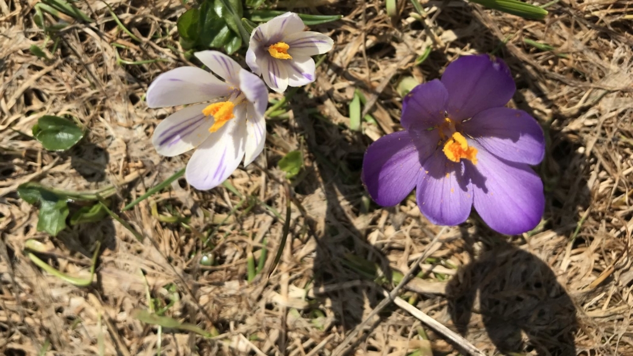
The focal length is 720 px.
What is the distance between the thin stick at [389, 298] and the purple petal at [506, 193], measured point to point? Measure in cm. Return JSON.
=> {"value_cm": 6.5}
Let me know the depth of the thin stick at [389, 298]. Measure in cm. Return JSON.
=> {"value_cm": 28.0}
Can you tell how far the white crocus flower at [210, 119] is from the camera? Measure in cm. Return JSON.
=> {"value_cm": 23.6}
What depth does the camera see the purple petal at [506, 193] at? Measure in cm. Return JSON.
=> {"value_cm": 24.5}
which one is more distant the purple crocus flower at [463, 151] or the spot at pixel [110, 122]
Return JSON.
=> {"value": "spot at pixel [110, 122]"}
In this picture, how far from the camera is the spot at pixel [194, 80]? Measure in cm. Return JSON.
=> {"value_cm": 22.4}
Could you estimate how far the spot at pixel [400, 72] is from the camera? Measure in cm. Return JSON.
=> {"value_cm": 27.6}
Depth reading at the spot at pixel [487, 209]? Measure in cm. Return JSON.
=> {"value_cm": 24.7}
